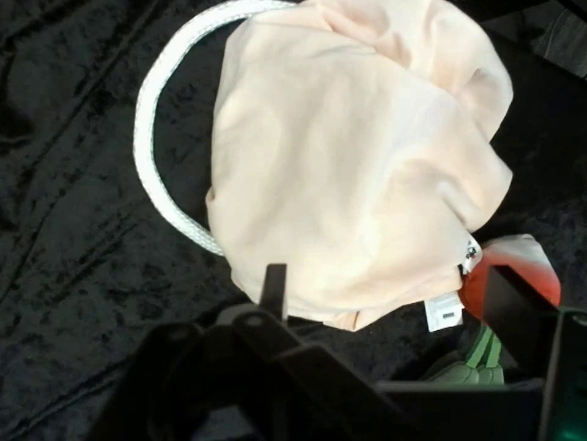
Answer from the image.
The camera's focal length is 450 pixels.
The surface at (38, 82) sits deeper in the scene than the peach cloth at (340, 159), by 46 mm.
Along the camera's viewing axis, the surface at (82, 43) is 324 mm out.
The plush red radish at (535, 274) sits 336 mm from the camera.
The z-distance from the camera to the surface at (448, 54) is 301 mm.
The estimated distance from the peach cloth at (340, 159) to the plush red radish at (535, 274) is 182 mm.
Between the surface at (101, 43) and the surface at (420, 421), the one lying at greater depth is the surface at (101, 43).
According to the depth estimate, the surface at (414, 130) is 284 mm from the camera.
